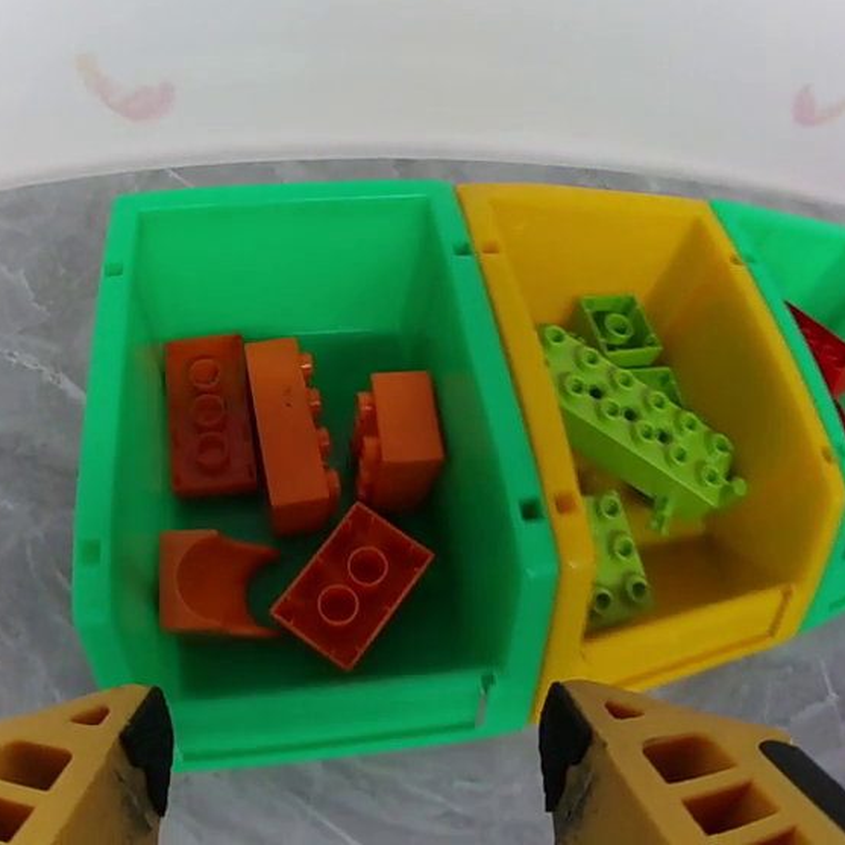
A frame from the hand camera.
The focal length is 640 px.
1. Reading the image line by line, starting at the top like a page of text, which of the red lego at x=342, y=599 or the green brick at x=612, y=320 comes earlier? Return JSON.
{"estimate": "the green brick"}
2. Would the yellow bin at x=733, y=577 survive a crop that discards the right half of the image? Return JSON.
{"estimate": "no"}
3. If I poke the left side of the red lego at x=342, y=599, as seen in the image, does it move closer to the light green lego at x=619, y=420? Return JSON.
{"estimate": "yes"}
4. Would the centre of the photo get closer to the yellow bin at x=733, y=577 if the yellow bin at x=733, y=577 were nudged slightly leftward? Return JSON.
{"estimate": "yes"}
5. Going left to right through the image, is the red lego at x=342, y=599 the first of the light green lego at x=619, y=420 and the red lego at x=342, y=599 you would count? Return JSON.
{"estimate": "yes"}
